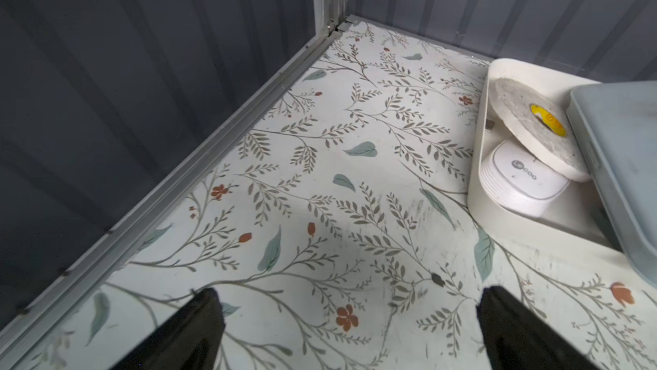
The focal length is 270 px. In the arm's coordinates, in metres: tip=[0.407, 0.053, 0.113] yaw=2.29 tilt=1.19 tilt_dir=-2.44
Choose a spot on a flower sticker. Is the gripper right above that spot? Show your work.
Flower sticker: at (345, 320)
Spot straight below the gripper: (340, 344)
Error right in the image ≈ 0.003 m
Error up in the image ≈ 0.012 m
Image right, in the arm's axes = (cos(yaw), sin(yaw)) = (cos(2.29), sin(2.29)) = (-0.659, 0.752)
Image up, in the arm's axes = (-sin(yaw), cos(yaw)) = (-0.752, -0.659)
Move = error right · image right + error up · image up = 0.003 · (-0.659, 0.752) + 0.012 · (-0.752, -0.659) = (-0.011, -0.006) m
Goal = tip + move = (0.407, 0.053) + (-0.011, -0.006) = (0.396, 0.047) m
Distance to move = √((-0.011)² + (-0.006)²) = 0.013 m
Lined up (within 0.02 m)? 0.013 < 0.02, so yes
